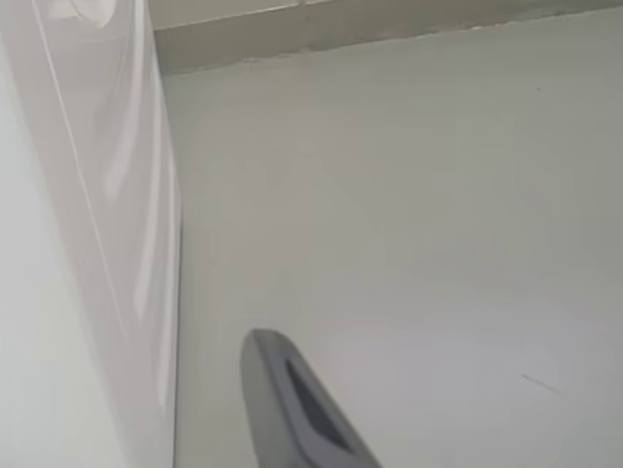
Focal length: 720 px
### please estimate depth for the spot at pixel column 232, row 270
0.724 m from the camera.

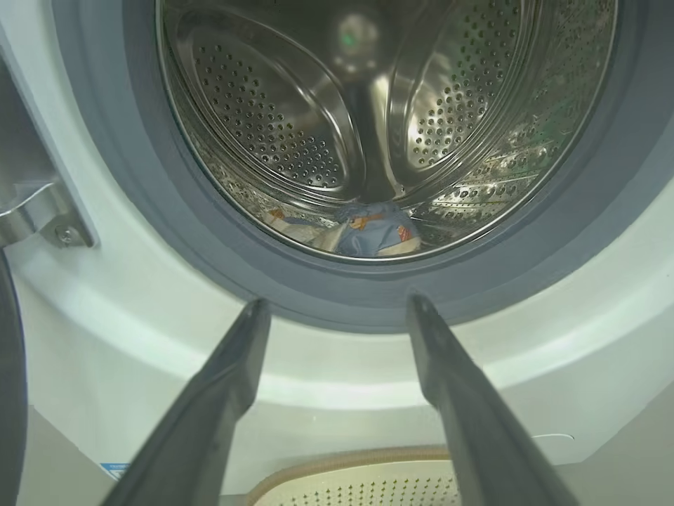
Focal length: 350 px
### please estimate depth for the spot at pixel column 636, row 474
0.442 m from the camera.

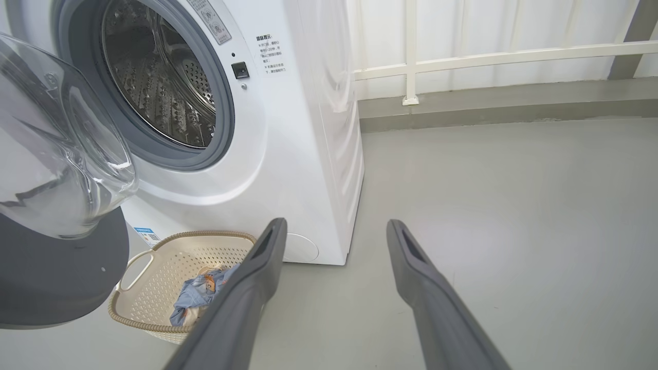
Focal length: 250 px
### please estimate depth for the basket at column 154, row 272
0.574 m from the camera.

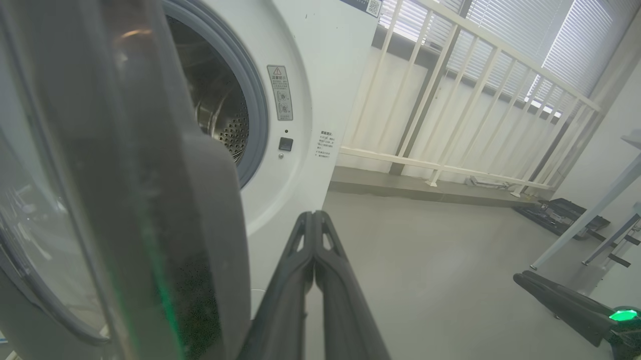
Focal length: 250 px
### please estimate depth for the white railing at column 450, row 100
1.506 m from the camera.

